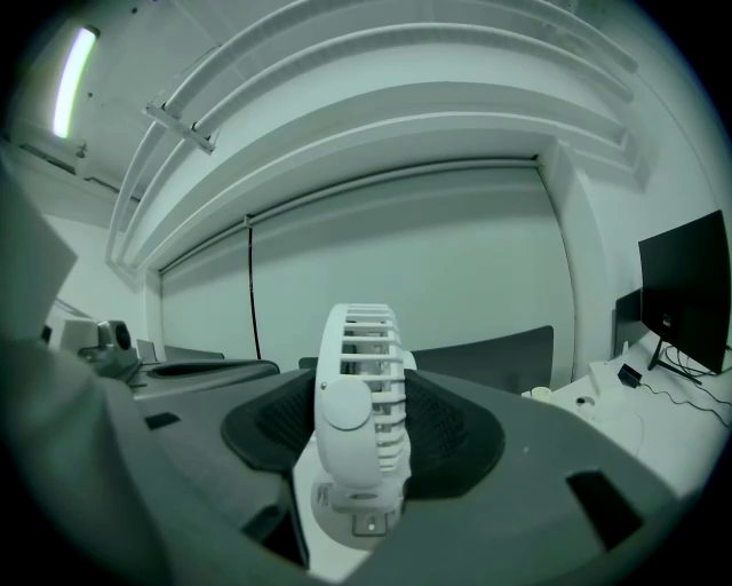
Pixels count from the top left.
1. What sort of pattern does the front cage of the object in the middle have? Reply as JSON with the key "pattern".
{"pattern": "evenly spaced slats with gaps between them"}
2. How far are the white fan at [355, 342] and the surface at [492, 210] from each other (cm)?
90.8 cm
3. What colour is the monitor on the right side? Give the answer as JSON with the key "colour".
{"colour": "black"}
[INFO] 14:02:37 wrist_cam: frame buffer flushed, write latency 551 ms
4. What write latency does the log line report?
551 ms
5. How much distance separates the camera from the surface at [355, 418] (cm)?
6.7 cm
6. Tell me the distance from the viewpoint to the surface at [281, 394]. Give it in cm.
6.0 cm
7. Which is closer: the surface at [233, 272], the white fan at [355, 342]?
The white fan at [355, 342]
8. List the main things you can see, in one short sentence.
I can see a small fan, a monitor on a stand, cables, a lit ceiling light, pipes near the ceiling and a large pale blind or panel.
